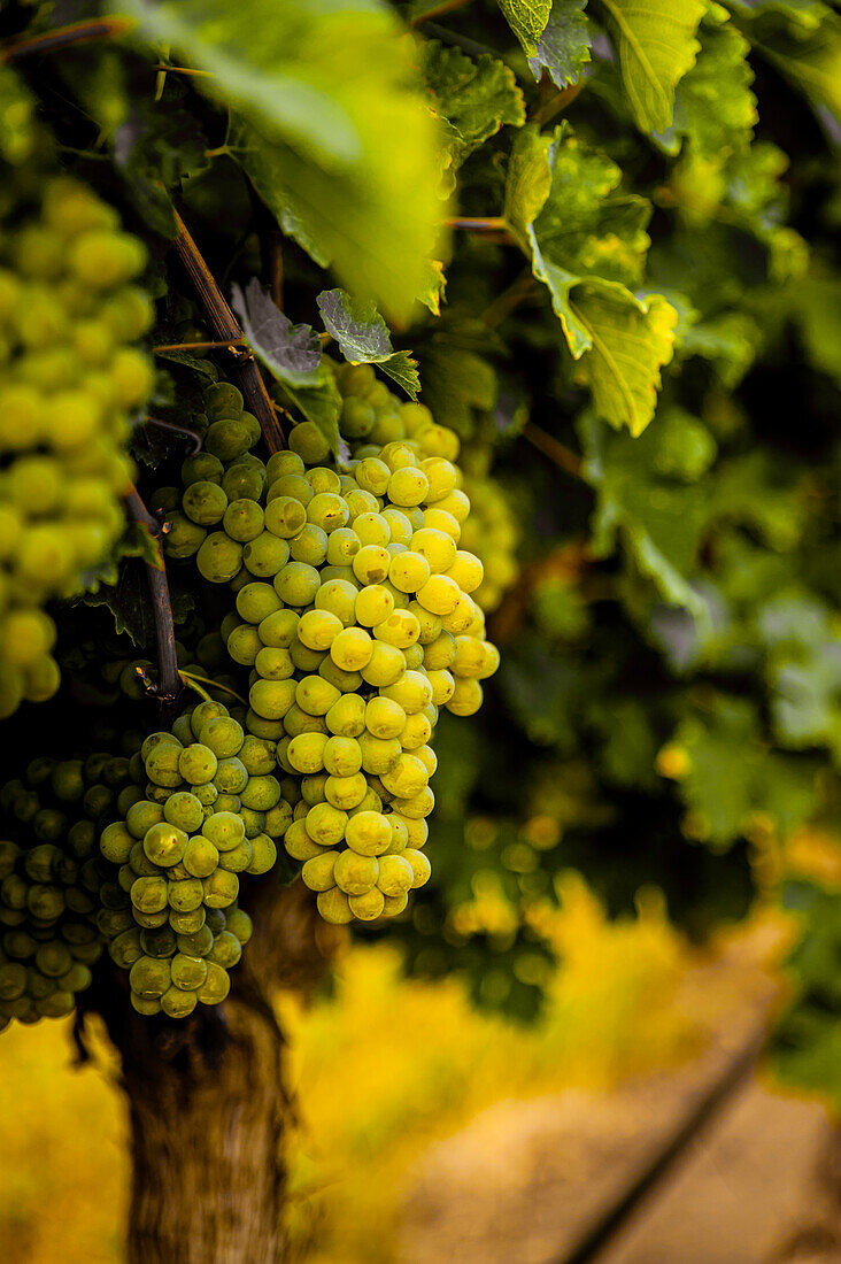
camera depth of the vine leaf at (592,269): 20.4 in
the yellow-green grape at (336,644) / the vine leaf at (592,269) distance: 8.0 in
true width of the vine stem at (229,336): 0.3 in
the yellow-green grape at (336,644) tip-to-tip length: 6.9 in
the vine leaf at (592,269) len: 4.7 in
